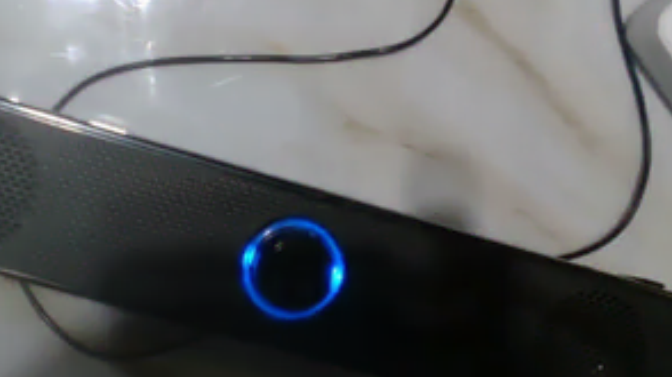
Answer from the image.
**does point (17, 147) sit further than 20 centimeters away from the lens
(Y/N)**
Y

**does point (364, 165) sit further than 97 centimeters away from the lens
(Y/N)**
N

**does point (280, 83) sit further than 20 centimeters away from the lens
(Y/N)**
Y

